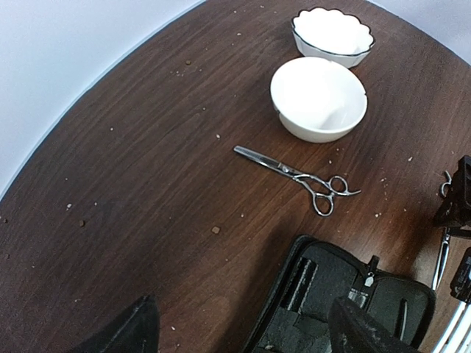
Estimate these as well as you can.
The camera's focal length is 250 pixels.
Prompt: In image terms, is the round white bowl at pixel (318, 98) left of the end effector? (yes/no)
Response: No

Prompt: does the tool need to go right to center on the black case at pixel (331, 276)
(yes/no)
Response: Yes

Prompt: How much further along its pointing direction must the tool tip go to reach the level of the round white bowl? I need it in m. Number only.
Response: 0.275

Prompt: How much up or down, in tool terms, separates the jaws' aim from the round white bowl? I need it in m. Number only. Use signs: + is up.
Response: 0.063

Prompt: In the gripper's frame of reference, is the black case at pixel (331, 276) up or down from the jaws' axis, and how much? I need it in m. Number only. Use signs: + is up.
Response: -0.101

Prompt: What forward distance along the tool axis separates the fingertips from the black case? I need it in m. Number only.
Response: 0.115

